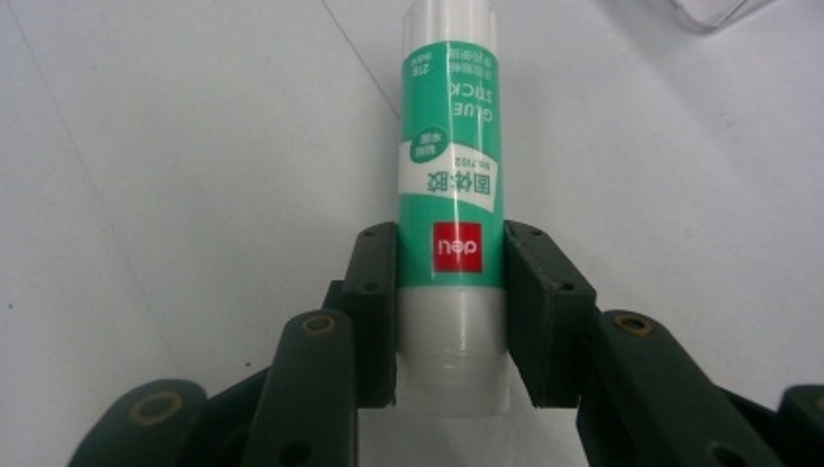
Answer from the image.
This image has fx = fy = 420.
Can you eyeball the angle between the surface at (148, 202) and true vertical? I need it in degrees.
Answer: 90 deg
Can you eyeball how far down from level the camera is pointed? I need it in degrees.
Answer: 79 deg
